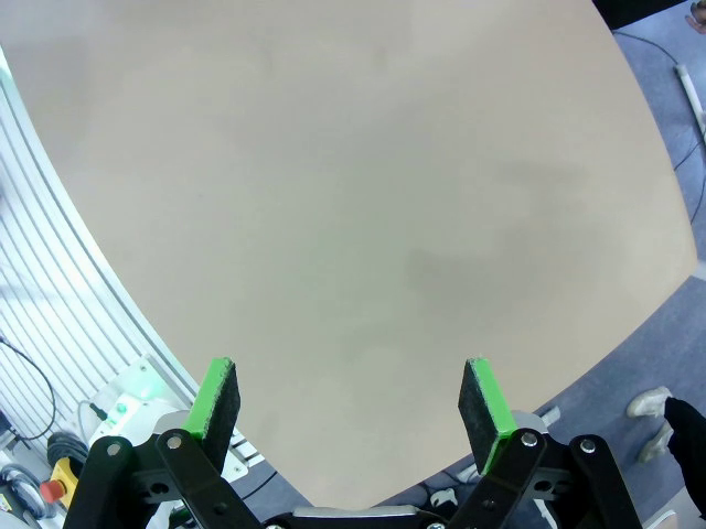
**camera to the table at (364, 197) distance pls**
About 368mm.

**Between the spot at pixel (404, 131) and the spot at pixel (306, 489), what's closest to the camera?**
The spot at pixel (404, 131).

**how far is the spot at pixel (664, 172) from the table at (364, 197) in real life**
About 378mm.

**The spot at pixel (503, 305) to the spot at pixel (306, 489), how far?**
About 319mm.

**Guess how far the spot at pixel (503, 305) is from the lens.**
About 402mm.

